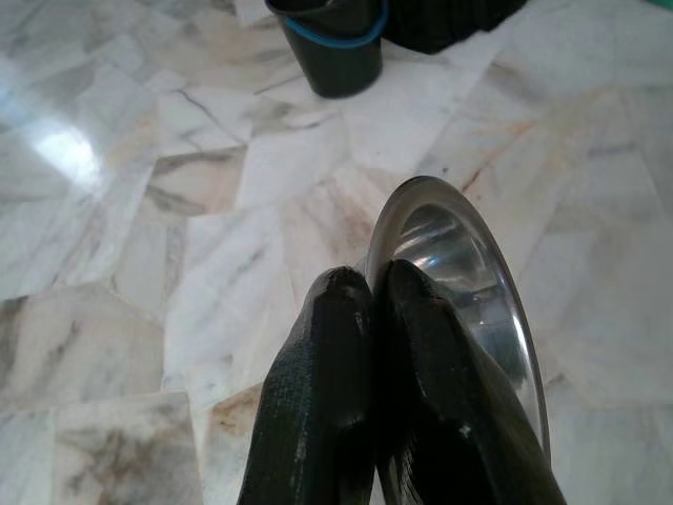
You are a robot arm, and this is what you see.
Operator: Which of these two is further from the camera: pixel (164,374), the shiny steel plate located at (464,274)?
Robot: pixel (164,374)
Operator: Please tell me the depth of pixel (174,355) as seen from the camera. I need it in cm. Roughly is fine.
Robot: 93 cm
Operator: Of pixel (636,255) and pixel (500,304), which is a longer way from the camera?
Robot: pixel (636,255)
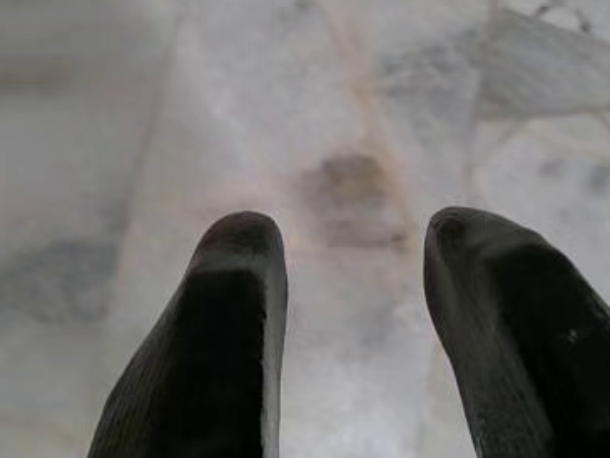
Operator: Which of these two is further from the camera: pixel (159,179), pixel (458,226)?
Robot: pixel (159,179)
Operator: Please tell me the depth of pixel (97,447) as seen from the camera. I need it in cm. Roughly is fine.
Robot: 6 cm
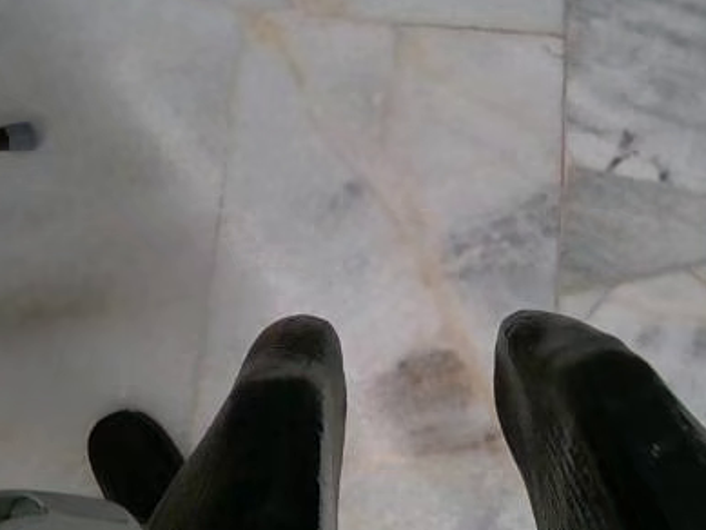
Operator: Which of these two is further from the camera: pixel (100,325), pixel (570,349)?
Robot: pixel (100,325)
Operator: Please tell me the depth of the floor located at (309,78) as seen from the camera. I need it in cm. Roughly is fine.
Robot: 72 cm
